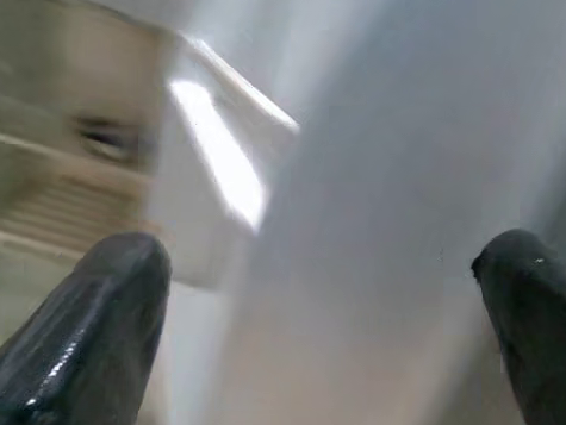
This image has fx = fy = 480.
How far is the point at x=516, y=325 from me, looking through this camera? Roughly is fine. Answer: Estimated at 0.09 meters.
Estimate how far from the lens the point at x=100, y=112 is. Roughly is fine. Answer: Roughly 0.90 meters from the viewpoint.
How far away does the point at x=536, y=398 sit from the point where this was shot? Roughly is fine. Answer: Close to 0.08 meters.
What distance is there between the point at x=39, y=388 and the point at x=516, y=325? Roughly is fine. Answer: That's roughly 0.08 meters.
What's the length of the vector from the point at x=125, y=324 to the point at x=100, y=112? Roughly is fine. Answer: Close to 0.90 meters.
